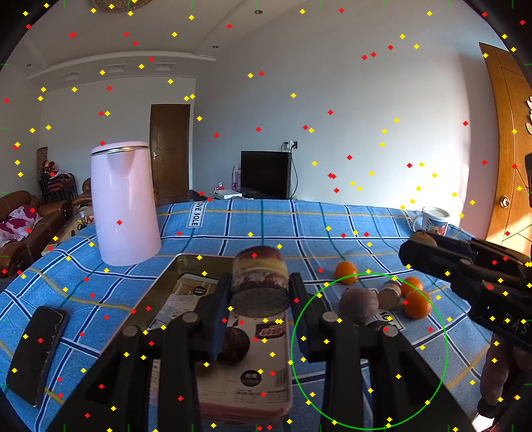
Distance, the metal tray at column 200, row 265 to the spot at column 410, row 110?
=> 144.4 cm.
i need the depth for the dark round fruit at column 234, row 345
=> 15.7 cm.
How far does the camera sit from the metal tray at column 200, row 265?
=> 28.1 cm.
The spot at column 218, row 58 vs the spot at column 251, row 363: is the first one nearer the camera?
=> No.
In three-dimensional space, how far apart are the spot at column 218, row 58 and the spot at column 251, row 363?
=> 401.1 cm.
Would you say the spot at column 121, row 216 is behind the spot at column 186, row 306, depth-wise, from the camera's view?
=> Yes.
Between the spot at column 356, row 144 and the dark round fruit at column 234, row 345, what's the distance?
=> 151.8 cm.
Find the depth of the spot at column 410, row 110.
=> 86.6 cm.
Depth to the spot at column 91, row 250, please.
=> 30.7 cm.
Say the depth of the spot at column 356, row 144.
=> 128.2 cm.
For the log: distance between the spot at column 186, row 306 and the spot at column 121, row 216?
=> 19.1 cm.
